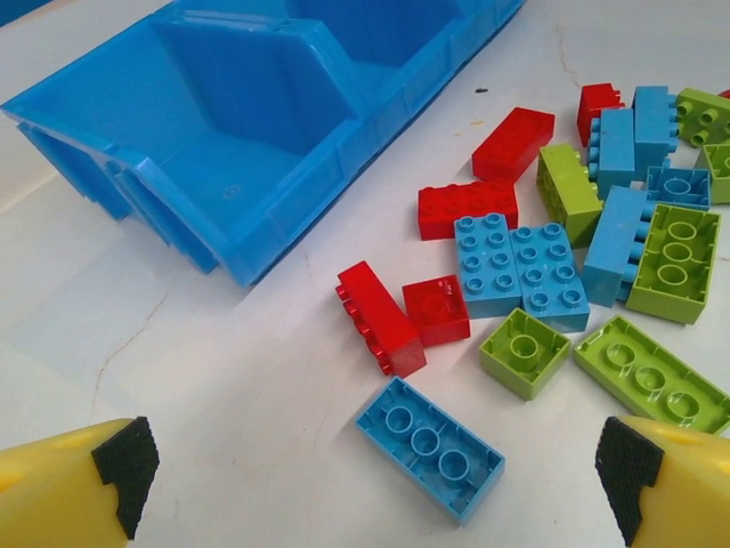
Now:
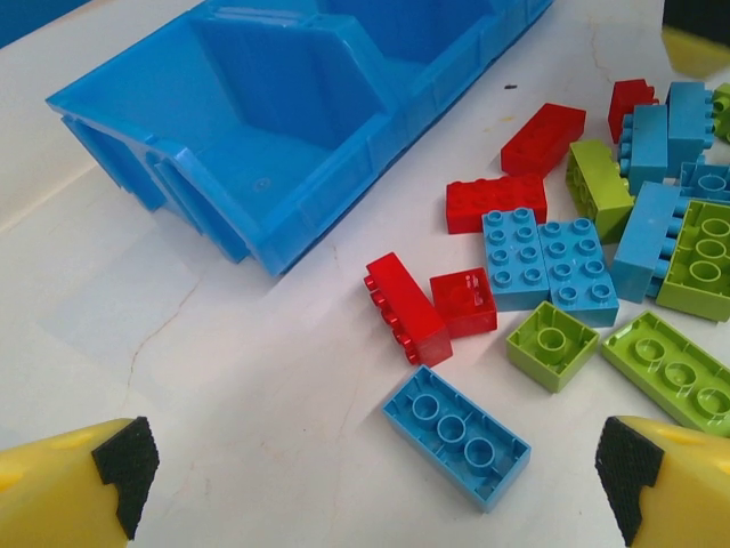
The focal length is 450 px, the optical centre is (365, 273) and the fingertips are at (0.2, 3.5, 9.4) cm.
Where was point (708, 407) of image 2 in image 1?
[677, 410]
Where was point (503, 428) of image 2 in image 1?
[477, 439]
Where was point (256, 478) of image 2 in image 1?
[227, 498]
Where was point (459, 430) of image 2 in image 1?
[433, 443]
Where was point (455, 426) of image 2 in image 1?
[429, 438]
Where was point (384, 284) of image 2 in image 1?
[356, 294]
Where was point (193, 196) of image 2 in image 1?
[157, 207]
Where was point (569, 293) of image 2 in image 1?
[541, 300]
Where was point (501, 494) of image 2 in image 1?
[476, 507]
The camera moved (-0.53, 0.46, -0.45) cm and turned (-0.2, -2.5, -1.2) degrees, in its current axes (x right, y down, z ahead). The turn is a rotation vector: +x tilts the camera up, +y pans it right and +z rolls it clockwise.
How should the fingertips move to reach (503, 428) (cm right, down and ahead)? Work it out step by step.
Match in image 1: (477, 439)
Lens distortion: small
Without the rotation = (477, 439) rotated by (0.2, 2.5, 1.2) degrees = (494, 442)
Shift in y = 442 - 428 = 14 px
Pixels from centre = 442 - 273 = 169 px
Depth = (focal length * move down - pixels from centre * move ahead) / shift = (450 * 0.46 - 169 * (-0.45)) / 14 = (207 - (-76.05)) / 14 = 283.05 / 14 = 20.2 cm
Right of the camera = (x - centre x) * depth / focal length = (503 - 365) * 20.2 / 450 = 6.2 cm
Down from the camera = (y - centre y) * depth / focal length = (428 - 273) * 20.2 / 450 = 7.0 cm
From the fingertips = (right, down, depth) - fingertips = (6.2, 7.0, 20.2) - (0.2, 3.5, 9.4) = (6.0, 3.5, 10.8) cm
If I closed now, would that point be between the fingertips? no
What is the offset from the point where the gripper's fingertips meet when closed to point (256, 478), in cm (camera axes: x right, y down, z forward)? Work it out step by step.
Match in image 1: (227, 498)
Lens distortion: small
Without the rotation = (227, 498) rotated by (0.2, 2.5, 1.2) degrees = (244, 491)
Shift in y = 491 - 478 = 13 px
Pixels from centre = 491 - 273 = 218 px
Depth = (focal length * move down - pixels from centre * move ahead) / shift = (450 * 0.46 - 218 * (-0.45)) / 13 = (207 - (-98.1)) / 13 = 305.1 / 13 = 23.5 cm
Right of the camera = (x - centre x) * depth / focal length = (256 - 365) * 23.5 / 450 = -5.7 cm
Down from the camera = (y - centre y) * depth / focal length = (478 - 273) * 23.5 / 450 = 10.7 cm
From the fingertips = (right, down, depth) - fingertips = (-5.7, 10.7, 23.5) - (0.2, 3.5, 9.4) = (-5.9, 7.2, 14.1) cm
If I closed now, would that point be between the fingertips? no
